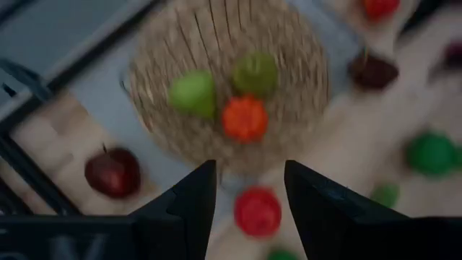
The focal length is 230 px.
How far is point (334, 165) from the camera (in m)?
0.448
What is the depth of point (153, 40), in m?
0.429
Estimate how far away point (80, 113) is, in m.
0.415
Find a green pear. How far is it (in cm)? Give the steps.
Position in the image: (191, 91)
Endpoints: (168, 94), (214, 94)
Span in the image = 214 - 168 = 46 px
Real span: about 7.2 cm
Depth = focal length * real span / span in the image = 230 * 7.2 / 46 = 36.0 cm
